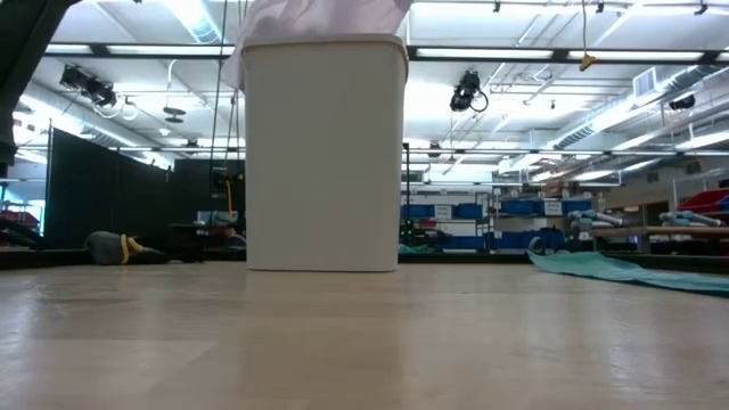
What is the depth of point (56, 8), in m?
0.427
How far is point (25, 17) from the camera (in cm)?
40.0
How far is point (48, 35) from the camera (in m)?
0.430
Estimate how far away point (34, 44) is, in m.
0.414
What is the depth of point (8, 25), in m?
0.394
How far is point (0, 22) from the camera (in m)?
0.392
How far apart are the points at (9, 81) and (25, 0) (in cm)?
9.0
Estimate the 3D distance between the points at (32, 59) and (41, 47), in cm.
1.9
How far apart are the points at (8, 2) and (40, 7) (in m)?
0.028
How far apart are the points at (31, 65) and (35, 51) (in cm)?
1.6
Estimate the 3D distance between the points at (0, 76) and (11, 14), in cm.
7.1
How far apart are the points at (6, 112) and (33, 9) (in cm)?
11.5
